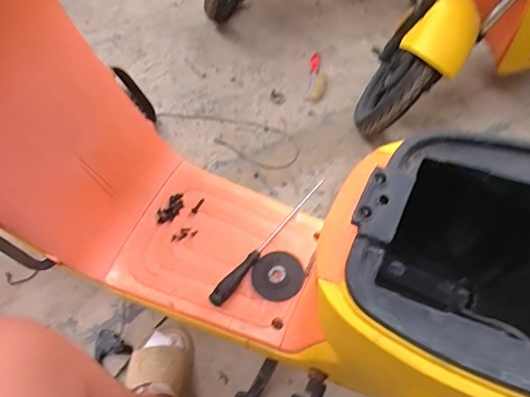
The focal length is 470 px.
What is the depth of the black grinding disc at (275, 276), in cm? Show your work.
Edge pixels: (251, 276), (305, 276)
Physical size across the view ≈ 8.8 cm
Size in pixels = 305 - 251 = 54 px
Distance from the camera = focal length * physical size / size in pixels = 470 * 8.8 / 54 = 76.6 cm
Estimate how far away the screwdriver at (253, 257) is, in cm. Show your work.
Edge pixels: (321, 179), (214, 305)
Physical size across the view ≈ 28.2 cm
Size in pixels = sqrt((321 - 214)^2 + (305 - 179)^2) = 165 px
Distance from the camera = focal length * physical size / size in pixels = 470 * 28.2 / 165 = 80.3 cm
